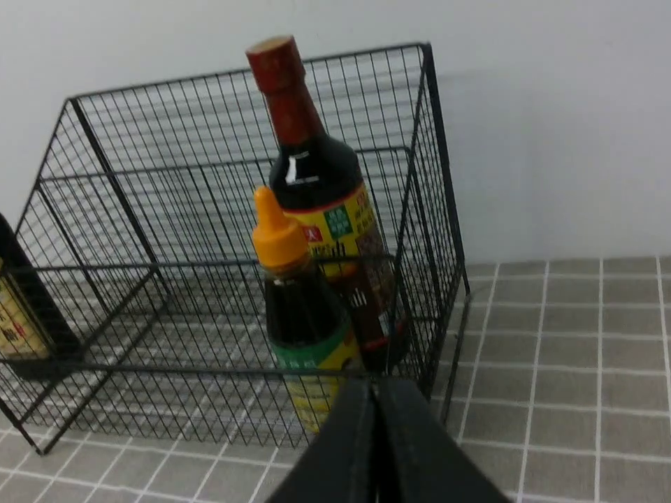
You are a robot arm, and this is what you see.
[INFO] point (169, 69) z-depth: 63.9 centimeters.
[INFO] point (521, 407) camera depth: 48.6 centimeters.
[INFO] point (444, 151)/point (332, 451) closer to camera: Point (332, 451).
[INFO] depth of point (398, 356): 48.1 centimeters.
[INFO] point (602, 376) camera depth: 49.2 centimeters.
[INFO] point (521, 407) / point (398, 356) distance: 10.4 centimeters.
